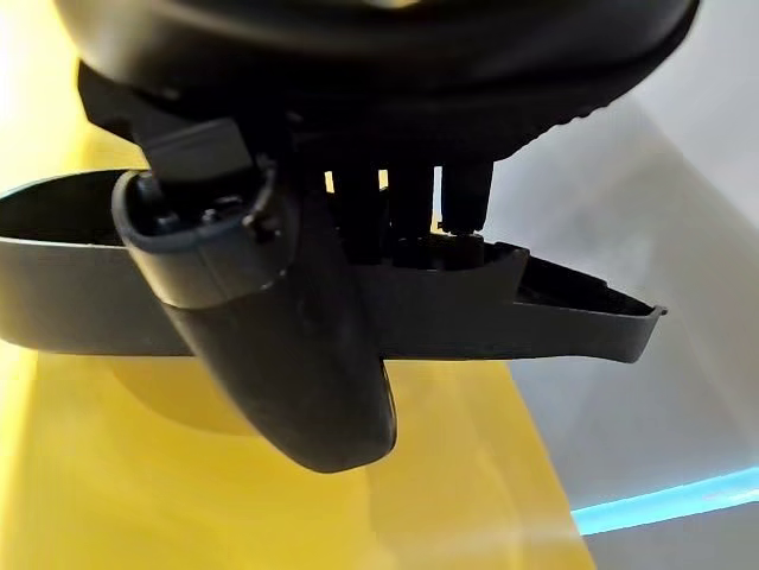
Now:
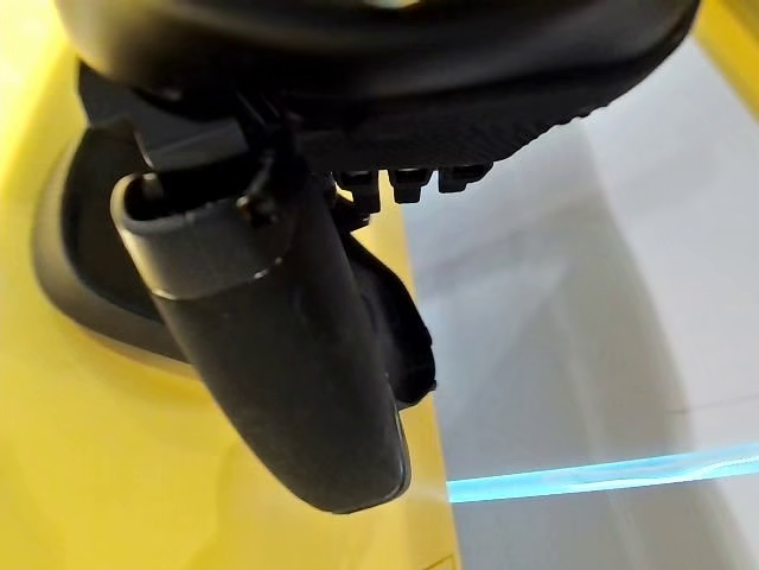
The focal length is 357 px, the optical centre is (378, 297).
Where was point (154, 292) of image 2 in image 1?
on the gripper
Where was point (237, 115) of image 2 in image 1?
on the gripper
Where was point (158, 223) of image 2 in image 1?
on the gripper
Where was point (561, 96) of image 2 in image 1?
on the gripper
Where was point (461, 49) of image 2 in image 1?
on the gripper
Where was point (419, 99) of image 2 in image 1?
on the gripper
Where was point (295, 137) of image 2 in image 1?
on the gripper
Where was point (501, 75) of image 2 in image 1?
on the gripper
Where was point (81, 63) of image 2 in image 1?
on the gripper
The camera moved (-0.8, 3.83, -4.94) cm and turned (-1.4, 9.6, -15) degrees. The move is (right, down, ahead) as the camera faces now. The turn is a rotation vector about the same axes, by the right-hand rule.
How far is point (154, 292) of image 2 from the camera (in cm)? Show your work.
Same point in image 1: it moves with the camera, so can't triangulate
Estimated depth ≈ 5.4 cm
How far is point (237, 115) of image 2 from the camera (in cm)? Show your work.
Same point in image 1: it moves with the camera, so can't triangulate
Estimated depth ≈ 4.8 cm
